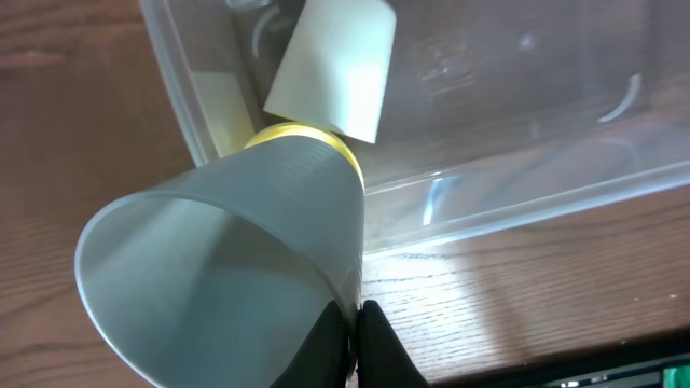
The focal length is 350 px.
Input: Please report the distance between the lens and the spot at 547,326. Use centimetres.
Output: roughly 32.1 centimetres
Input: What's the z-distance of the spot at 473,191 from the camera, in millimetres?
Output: roughly 287 millimetres
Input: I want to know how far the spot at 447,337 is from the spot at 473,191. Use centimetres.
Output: roughly 14.3 centimetres
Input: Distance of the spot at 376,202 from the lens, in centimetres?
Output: roughly 29.2 centimetres
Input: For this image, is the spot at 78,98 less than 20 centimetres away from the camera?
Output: nope
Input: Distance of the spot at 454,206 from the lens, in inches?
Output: roughly 11.5 inches
